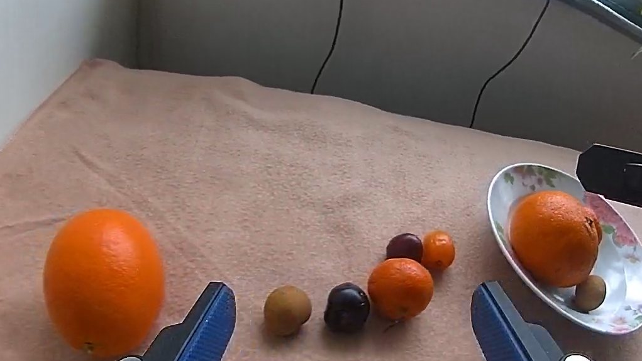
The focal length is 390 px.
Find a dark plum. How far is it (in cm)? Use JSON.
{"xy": [347, 306], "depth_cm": 19.8}
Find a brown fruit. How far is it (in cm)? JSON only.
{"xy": [287, 309], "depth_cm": 18.7}
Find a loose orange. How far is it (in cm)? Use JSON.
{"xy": [104, 280], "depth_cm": 13.3}
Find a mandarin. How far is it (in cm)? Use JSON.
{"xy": [400, 287], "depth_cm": 20.2}
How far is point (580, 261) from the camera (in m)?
0.228
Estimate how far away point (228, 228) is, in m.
0.235
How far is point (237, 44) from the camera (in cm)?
46.5
